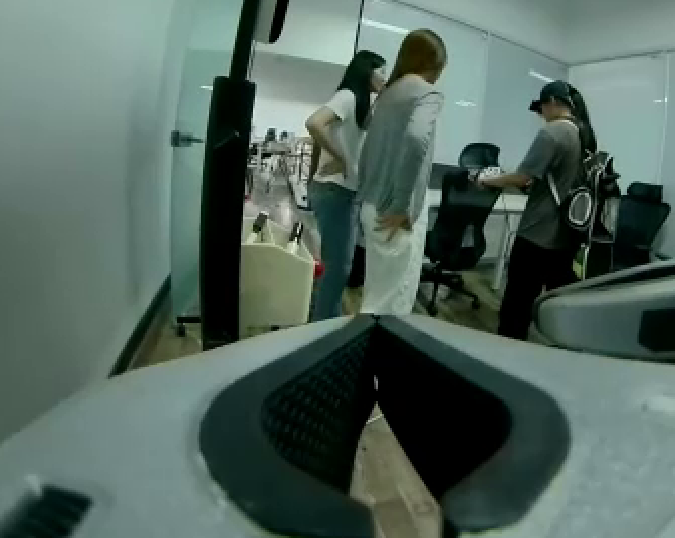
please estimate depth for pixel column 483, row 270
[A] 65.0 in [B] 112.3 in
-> [B] 112.3 in
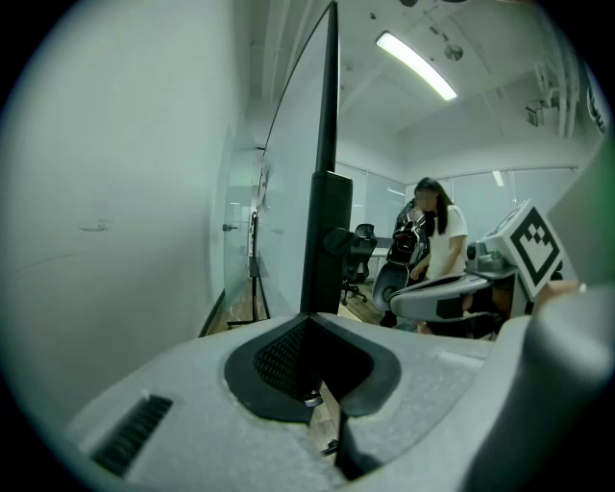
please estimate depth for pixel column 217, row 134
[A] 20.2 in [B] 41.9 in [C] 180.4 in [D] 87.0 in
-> [B] 41.9 in
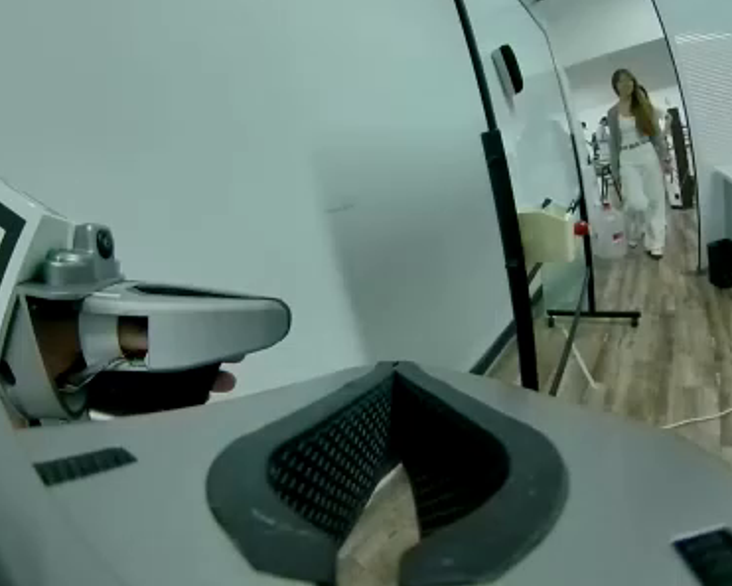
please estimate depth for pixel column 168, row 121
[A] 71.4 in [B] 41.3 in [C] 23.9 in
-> [C] 23.9 in
